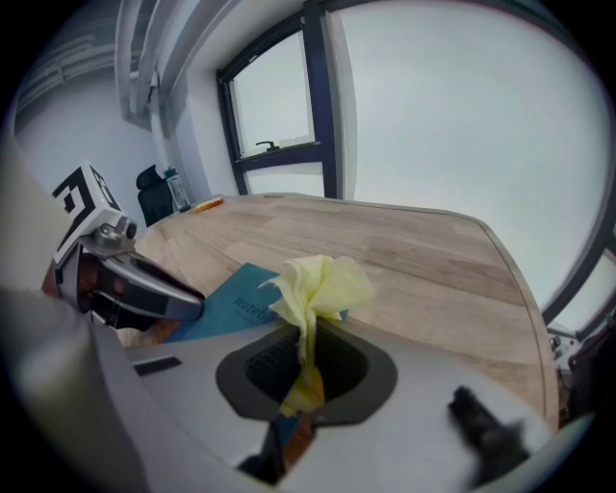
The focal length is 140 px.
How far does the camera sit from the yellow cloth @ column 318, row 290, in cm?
Roughly 10.6 cm from the viewpoint.
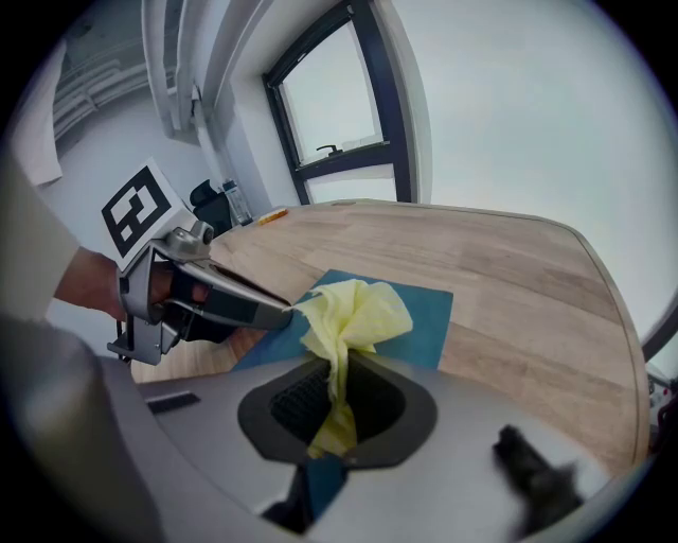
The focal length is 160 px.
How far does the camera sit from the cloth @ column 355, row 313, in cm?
Roughly 10.8 cm from the viewpoint.
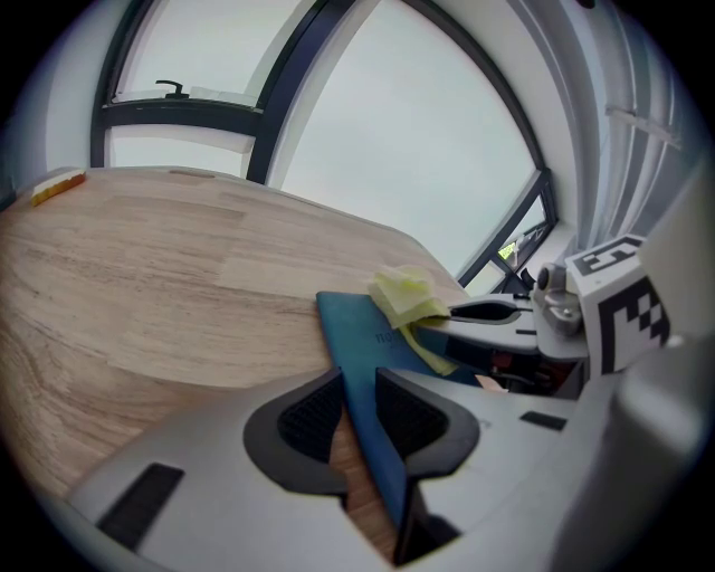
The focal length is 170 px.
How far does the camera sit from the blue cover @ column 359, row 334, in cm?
Roughly 13.3 cm from the viewpoint.
